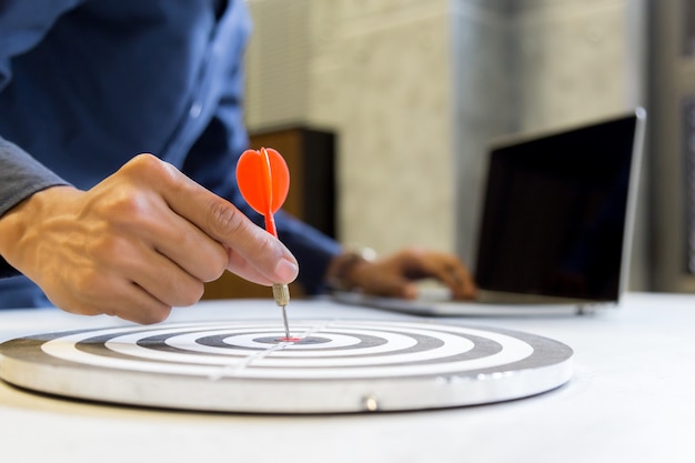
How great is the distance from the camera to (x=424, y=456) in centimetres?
29

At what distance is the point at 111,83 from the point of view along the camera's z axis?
1.30m

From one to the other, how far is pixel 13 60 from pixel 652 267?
2341mm

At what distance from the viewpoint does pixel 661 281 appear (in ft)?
8.68

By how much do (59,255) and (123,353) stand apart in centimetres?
20

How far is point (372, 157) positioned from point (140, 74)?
2.10 m

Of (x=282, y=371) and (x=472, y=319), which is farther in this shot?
(x=472, y=319)

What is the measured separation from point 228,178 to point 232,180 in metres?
0.01

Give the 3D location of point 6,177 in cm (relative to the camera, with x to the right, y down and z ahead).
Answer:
(-33, -5, 67)

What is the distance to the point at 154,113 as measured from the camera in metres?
1.31

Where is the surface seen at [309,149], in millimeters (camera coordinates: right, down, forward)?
(-190, -408, 3408)

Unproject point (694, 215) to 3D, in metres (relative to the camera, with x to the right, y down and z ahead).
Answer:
(1.30, -0.06, 2.57)

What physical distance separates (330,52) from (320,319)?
9.58ft

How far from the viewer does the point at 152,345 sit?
48 cm

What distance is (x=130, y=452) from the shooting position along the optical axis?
0.30 metres

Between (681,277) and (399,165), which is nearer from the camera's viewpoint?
(681,277)

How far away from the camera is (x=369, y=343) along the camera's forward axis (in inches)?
19.4

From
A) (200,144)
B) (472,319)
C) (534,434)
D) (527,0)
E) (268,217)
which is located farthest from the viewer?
(527,0)

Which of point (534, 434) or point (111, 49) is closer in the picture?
point (534, 434)

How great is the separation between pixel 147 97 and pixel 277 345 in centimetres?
95

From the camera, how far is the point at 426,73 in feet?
10.1

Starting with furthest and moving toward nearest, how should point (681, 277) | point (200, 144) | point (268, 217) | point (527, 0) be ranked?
1. point (527, 0)
2. point (681, 277)
3. point (200, 144)
4. point (268, 217)

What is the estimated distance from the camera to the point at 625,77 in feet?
8.69
